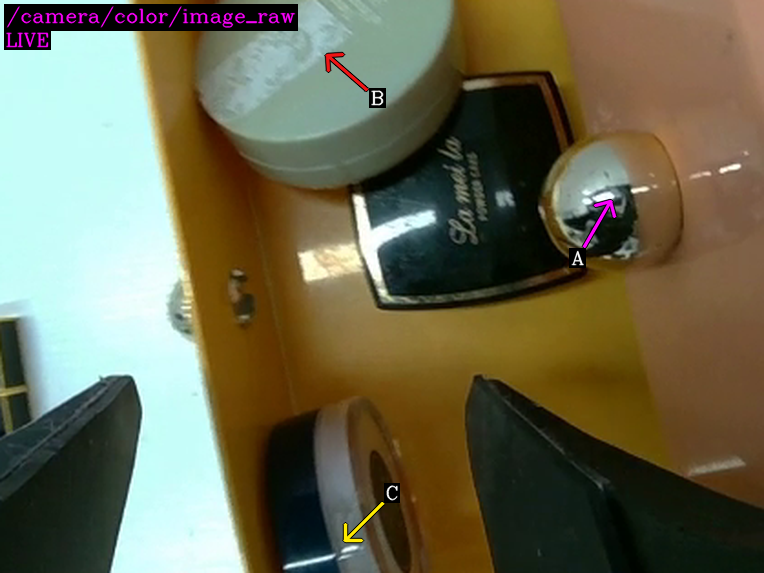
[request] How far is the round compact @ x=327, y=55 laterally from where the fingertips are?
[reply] Roughly 0.7 cm right.
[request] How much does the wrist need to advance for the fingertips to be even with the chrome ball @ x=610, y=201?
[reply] Around 1.6 cm forward.
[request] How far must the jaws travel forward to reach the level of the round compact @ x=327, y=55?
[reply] About 9.0 cm.
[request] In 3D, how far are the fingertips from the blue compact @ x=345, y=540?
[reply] It's 4.7 cm.
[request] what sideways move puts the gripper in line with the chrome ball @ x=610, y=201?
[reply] 5.7 cm right.
